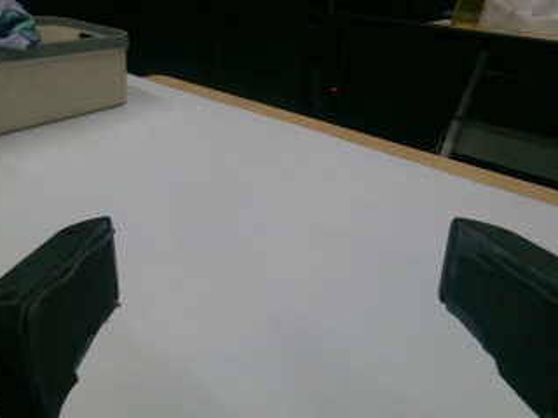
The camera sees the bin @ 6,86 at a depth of 14.3 inches.
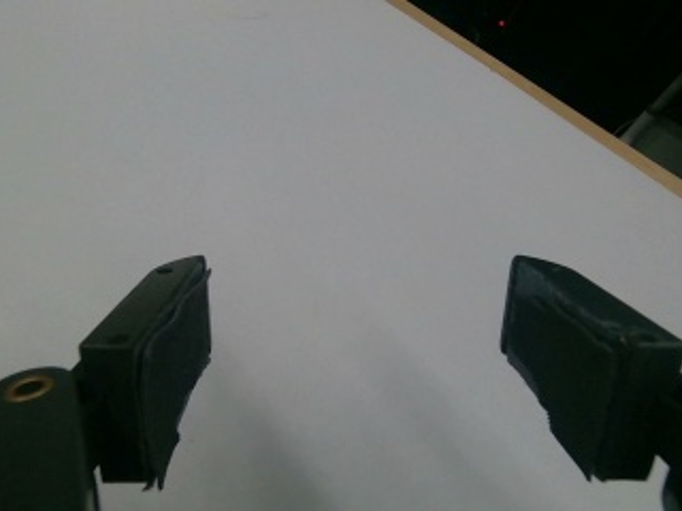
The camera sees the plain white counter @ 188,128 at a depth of 8.8 inches.
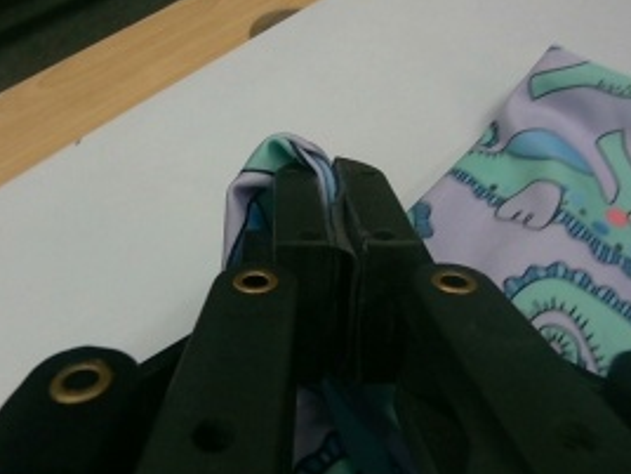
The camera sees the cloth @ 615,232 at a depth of 7.6 inches.
